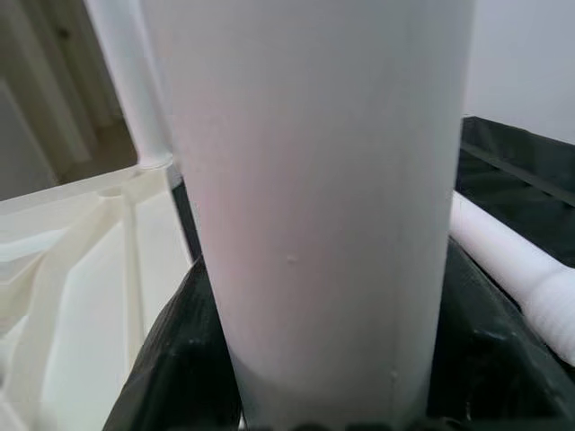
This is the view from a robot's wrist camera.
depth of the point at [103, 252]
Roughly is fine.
approximately 33 centimeters
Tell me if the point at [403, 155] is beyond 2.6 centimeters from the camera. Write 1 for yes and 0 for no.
1
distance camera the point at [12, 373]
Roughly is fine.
approximately 23 centimeters
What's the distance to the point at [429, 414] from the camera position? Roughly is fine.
approximately 6 centimeters
